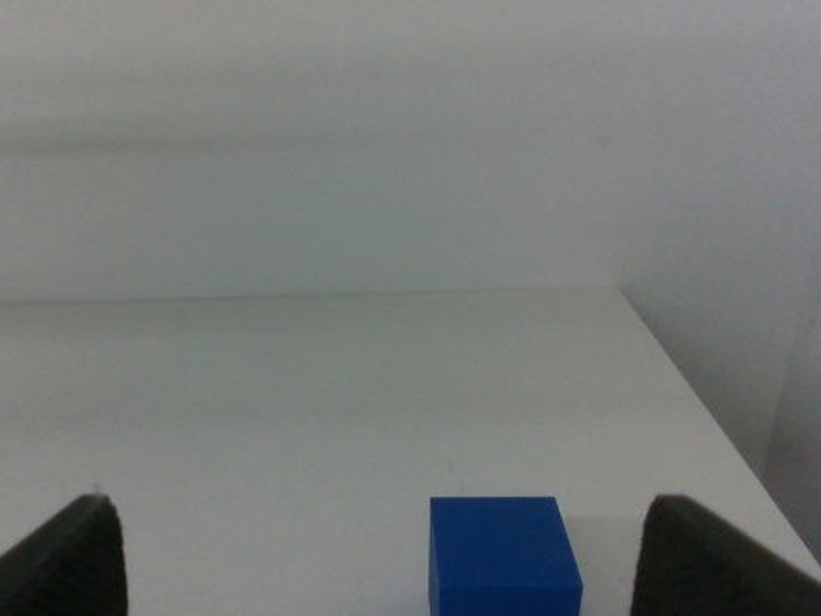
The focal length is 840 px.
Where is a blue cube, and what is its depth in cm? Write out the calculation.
Location: (507, 585)
Edge pixels: (430, 583), (581, 583)
Span in pixels = 581 − 430 = 151 px
True span ≈ 5.2 cm
Distance = focal length × true span / span in pixels = 840 × 5.2 / 151 = 28.9 cm
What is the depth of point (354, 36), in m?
0.564
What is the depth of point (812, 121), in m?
0.588
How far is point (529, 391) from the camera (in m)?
0.513
